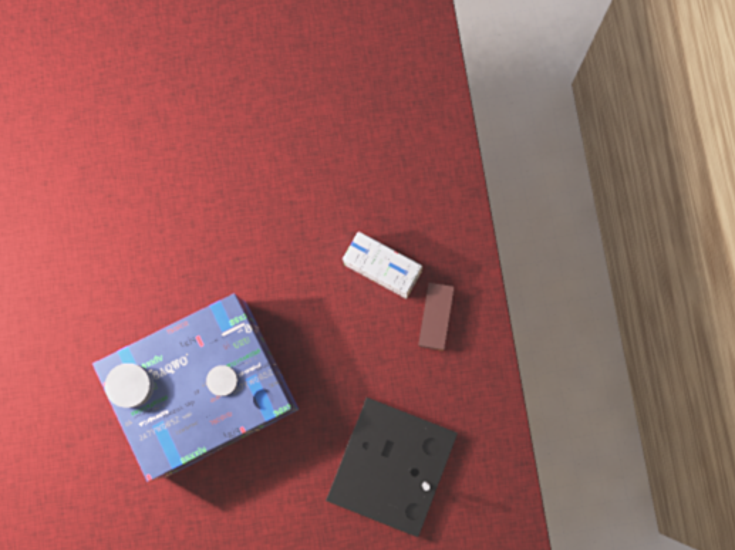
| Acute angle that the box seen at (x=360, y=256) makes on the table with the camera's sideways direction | 29° |
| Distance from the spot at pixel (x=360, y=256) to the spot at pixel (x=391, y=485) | 26.8 centimeters |
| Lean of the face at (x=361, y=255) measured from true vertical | 90° |
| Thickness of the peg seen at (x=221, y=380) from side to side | 3.3 centimeters |
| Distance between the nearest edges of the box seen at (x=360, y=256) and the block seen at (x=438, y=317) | 1.6 centimeters |
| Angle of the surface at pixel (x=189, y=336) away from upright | 90° |
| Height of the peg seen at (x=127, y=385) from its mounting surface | 1.6 centimeters |
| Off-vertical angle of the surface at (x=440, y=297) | 90° |
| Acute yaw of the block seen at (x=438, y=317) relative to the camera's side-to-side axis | 80° |
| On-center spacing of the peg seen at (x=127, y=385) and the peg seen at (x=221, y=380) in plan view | 10.0 centimeters |
